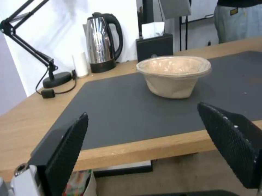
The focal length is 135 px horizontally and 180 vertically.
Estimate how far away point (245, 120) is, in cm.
8.7
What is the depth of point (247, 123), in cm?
8.5
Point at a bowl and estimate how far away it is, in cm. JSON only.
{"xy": [173, 75], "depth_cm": 28.7}
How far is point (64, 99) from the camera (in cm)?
47.5
